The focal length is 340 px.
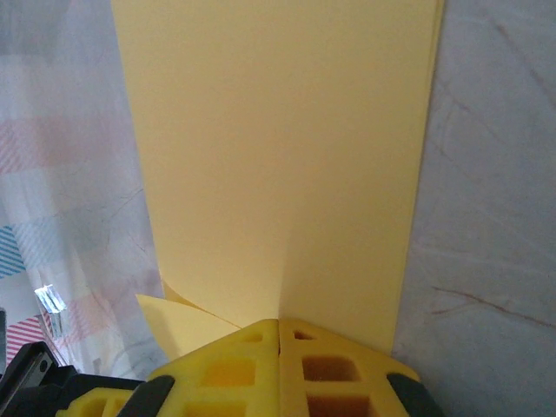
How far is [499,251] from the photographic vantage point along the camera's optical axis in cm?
5.1

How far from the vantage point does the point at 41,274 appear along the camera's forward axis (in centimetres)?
41.4

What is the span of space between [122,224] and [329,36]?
136 mm

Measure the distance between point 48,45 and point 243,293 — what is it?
16.5cm

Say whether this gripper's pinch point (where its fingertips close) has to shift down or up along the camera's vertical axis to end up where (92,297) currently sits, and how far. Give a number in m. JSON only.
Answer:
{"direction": "down", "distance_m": 0.030}

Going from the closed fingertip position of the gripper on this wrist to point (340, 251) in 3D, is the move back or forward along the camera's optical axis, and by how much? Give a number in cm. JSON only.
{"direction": "back", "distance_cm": 2.1}

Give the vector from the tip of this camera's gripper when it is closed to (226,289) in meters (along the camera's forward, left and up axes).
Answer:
(0.017, 0.017, 0.009)

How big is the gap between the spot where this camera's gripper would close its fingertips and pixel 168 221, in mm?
60

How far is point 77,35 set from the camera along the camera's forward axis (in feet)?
0.462

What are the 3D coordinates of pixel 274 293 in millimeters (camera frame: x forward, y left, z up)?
(92, 0, -22)

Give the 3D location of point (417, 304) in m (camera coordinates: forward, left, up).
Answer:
(0.063, -0.026, -0.018)

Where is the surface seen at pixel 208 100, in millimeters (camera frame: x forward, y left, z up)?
(90, 17, 29)

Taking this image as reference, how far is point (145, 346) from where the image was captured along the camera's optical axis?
190mm

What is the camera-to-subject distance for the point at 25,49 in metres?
0.201

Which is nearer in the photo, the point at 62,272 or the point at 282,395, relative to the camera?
the point at 282,395

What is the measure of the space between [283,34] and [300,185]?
31mm

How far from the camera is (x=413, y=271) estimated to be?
0.202 feet

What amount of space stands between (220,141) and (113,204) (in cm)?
9.8

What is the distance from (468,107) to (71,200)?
0.232 meters

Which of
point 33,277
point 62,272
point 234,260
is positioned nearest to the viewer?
point 234,260

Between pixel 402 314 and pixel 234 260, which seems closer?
pixel 402 314

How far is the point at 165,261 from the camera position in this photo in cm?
13.8

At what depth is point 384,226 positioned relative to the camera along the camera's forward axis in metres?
0.063

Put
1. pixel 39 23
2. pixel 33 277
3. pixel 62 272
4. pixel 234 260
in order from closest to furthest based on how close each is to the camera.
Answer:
pixel 234 260 < pixel 39 23 < pixel 62 272 < pixel 33 277

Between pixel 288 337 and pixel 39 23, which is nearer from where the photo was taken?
pixel 288 337

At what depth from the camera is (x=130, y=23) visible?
4.25 inches

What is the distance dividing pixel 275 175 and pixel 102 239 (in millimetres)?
151
